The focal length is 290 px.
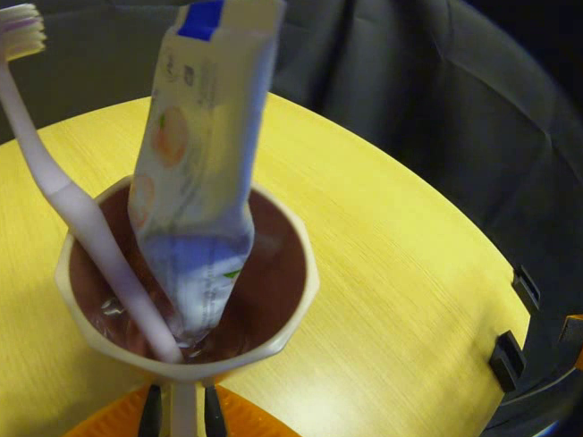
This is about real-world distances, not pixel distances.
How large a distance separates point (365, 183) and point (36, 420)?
1.461 ft

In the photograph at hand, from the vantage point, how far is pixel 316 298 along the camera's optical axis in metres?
0.229

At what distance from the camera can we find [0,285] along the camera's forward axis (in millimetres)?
138

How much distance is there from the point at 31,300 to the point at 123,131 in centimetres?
29.7

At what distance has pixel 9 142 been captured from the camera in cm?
27.2

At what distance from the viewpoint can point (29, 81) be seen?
23.2 centimetres

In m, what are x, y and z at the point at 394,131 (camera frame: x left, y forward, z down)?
(-0.313, 0.754, -0.280)

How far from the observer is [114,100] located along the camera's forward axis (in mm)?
373

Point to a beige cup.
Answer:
[293, 291]

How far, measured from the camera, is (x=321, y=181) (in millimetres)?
354

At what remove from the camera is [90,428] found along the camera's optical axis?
0.186 feet

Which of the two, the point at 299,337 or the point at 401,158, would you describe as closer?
the point at 299,337

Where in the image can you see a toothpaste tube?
(196, 139)

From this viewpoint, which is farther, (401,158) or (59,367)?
(401,158)

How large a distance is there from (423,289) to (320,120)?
0.380 metres

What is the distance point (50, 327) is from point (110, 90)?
410 mm

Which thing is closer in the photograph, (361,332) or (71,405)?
(71,405)

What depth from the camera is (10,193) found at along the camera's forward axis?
0.687ft

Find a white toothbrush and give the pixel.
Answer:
(35, 148)

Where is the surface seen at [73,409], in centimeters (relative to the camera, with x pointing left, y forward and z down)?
(12.8, 10.3, 13.9)
